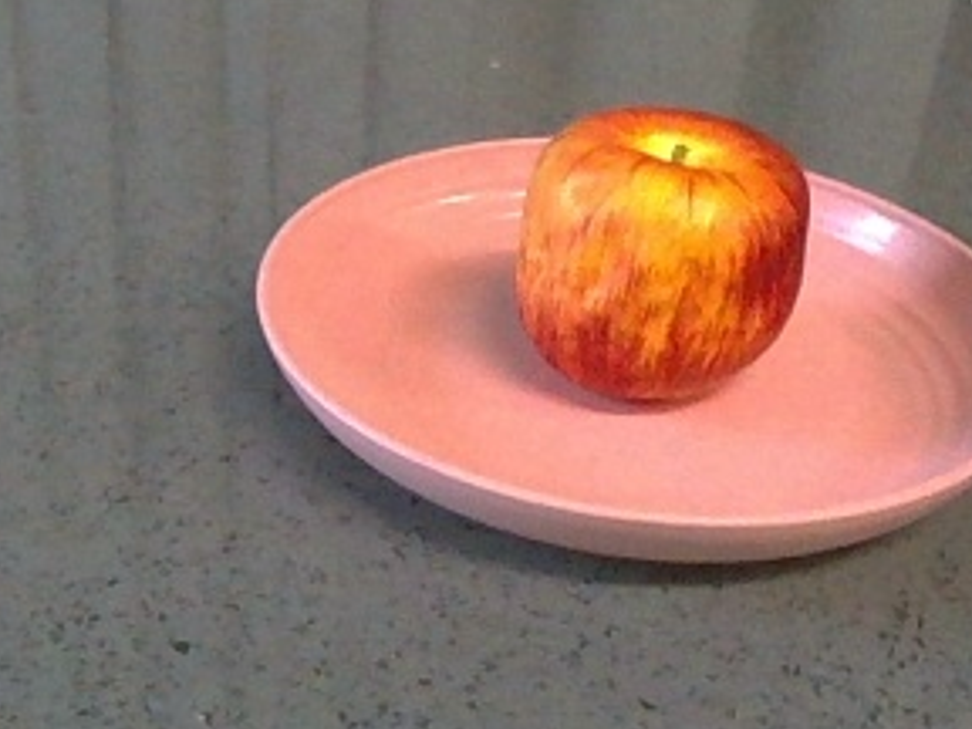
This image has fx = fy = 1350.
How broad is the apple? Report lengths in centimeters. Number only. 6.5
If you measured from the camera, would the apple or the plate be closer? apple
